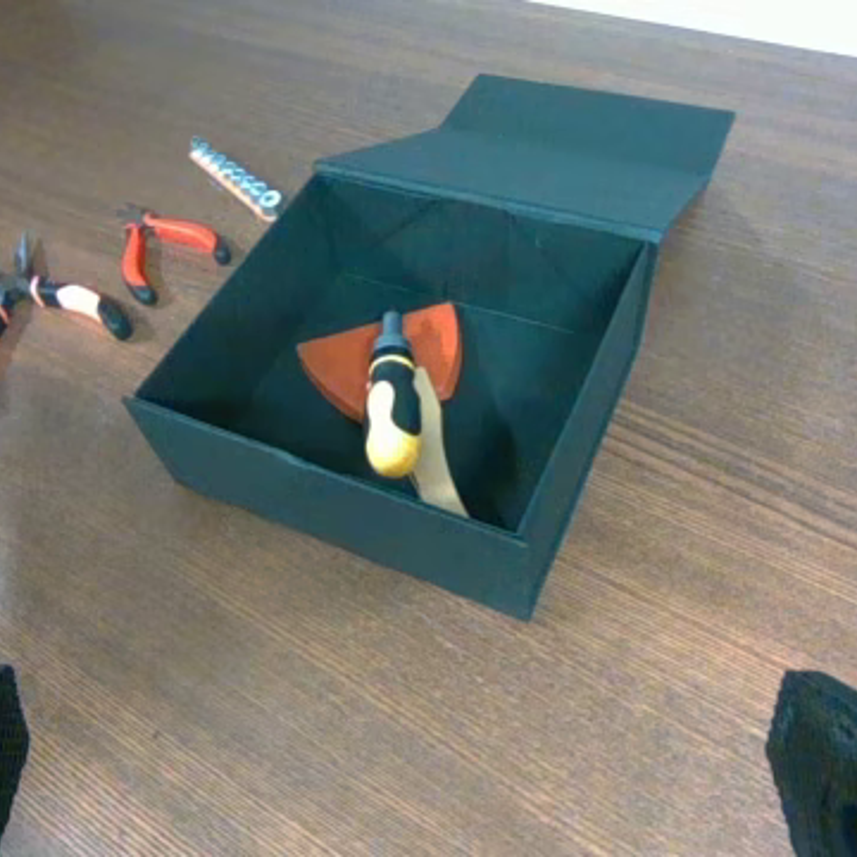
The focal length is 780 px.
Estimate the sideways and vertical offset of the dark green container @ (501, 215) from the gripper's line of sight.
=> Aligning the claw with the dark green container @ (501, 215) in the tool frame takes 5.4 centimeters right and 0.2 centimeters up.
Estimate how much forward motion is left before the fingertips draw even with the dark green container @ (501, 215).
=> The fingertips would come level with the dark green container @ (501, 215) after a forward move of 34.9 centimeters.
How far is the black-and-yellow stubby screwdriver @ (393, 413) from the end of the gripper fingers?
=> The black-and-yellow stubby screwdriver @ (393, 413) lies roughly 28.4 centimeters from the fingertips.
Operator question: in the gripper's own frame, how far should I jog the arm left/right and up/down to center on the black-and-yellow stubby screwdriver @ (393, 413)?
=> To line the gripper up with the black-and-yellow stubby screwdriver @ (393, 413) in its own frame, it should move 0.3 centimeters left and 7.9 centimeters down.
